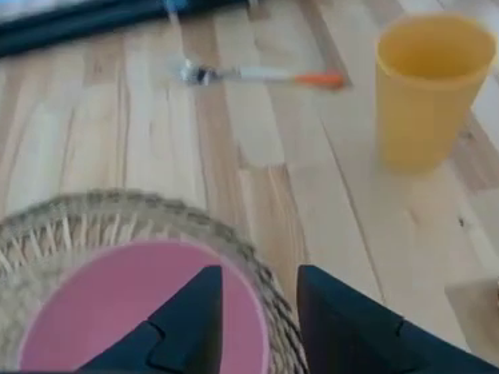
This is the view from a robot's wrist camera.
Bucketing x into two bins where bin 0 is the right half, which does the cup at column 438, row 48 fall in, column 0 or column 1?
column 0
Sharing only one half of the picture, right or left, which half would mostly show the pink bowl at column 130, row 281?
left
